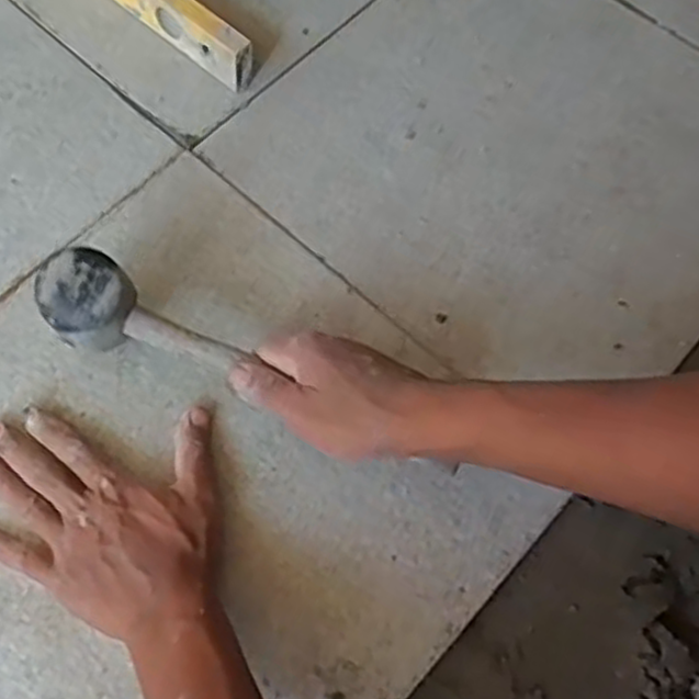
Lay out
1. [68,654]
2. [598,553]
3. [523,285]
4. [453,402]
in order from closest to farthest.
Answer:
[453,402]
[68,654]
[598,553]
[523,285]

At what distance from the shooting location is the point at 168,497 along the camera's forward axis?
0.515 metres

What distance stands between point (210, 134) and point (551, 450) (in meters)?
0.394

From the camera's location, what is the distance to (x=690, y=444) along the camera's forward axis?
1.339 feet

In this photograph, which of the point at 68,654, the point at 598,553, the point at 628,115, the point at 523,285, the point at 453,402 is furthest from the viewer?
the point at 628,115

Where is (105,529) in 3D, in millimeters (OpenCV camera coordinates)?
(-157, 114, 501)

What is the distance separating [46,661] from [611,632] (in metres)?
0.368

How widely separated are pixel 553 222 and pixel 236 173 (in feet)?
0.862

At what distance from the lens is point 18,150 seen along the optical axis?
25.26 inches

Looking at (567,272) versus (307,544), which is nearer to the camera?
(307,544)

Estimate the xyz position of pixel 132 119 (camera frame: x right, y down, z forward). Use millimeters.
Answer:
(-191, -203, 663)

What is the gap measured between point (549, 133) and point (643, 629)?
0.392 m

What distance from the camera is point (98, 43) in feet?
2.259

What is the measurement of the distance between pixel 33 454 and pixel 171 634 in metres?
0.169

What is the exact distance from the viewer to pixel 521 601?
56.5 centimetres

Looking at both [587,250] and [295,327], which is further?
[587,250]

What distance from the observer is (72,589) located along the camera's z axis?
1.627 ft

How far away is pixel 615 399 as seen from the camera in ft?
1.414

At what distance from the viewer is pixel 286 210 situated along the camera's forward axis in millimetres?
643

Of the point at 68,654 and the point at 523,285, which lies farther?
the point at 523,285

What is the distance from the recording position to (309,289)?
0.620 metres

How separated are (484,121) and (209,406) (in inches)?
13.63

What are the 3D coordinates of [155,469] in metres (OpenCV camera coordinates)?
(-0.137, 0.083, 0.551)
